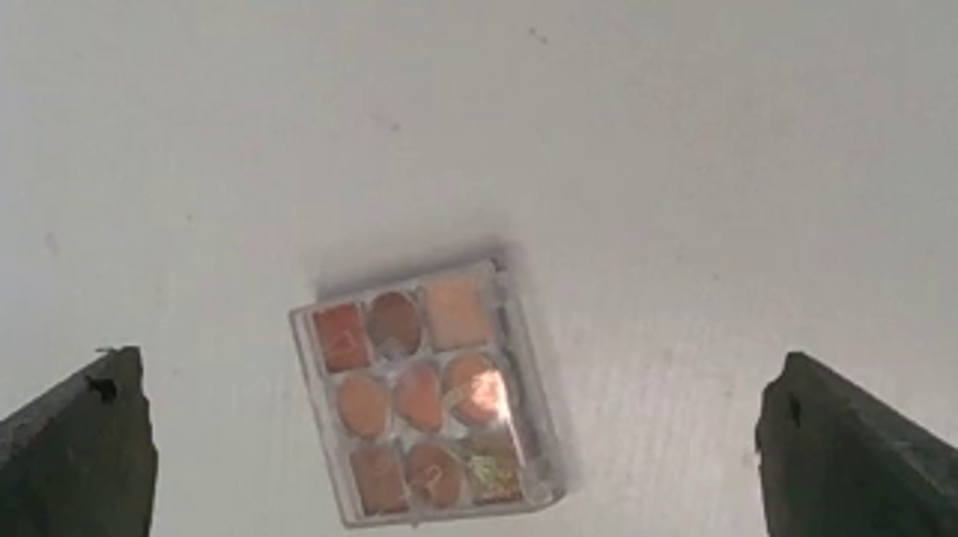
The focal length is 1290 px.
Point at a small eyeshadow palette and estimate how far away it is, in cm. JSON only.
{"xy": [428, 404], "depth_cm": 34.8}
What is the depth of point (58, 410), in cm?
12.1
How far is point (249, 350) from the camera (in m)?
0.40
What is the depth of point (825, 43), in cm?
27.4
